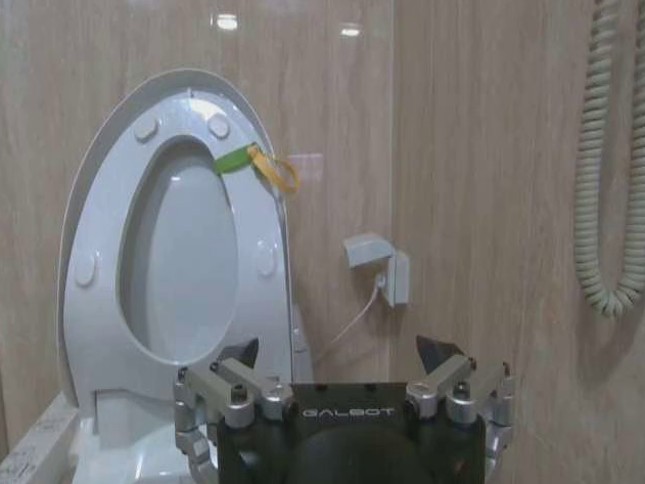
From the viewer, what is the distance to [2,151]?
32.74 inches

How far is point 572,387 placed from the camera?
33.7 centimetres

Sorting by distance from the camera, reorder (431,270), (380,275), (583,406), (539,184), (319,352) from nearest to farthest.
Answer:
(583,406) → (539,184) → (431,270) → (380,275) → (319,352)

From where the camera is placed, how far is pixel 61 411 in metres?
0.616

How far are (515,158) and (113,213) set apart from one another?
25.27 inches

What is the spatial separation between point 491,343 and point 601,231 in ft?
0.747

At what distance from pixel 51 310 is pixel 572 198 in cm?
112.2

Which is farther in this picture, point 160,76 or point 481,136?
point 160,76

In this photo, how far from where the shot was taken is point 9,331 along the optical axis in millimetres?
858

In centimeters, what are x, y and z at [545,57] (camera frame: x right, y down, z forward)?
(25.6, -15.8, 37.2)

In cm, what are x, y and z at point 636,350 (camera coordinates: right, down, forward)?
(27.0, 7.0, 27.6)

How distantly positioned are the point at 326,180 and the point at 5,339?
0.903m

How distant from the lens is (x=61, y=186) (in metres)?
0.851

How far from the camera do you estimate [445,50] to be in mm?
611

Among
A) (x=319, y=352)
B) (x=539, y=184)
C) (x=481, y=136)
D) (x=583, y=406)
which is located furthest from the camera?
(x=319, y=352)

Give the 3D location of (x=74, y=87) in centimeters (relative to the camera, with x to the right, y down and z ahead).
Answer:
(-63.8, -29.7, 84.3)

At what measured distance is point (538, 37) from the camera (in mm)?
382

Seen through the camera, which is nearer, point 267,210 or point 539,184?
point 539,184

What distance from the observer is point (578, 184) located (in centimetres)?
27.0

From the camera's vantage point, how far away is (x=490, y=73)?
474 millimetres

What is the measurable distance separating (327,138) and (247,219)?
412 millimetres

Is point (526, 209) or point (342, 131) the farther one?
point (342, 131)

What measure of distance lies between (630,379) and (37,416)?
122.2 cm
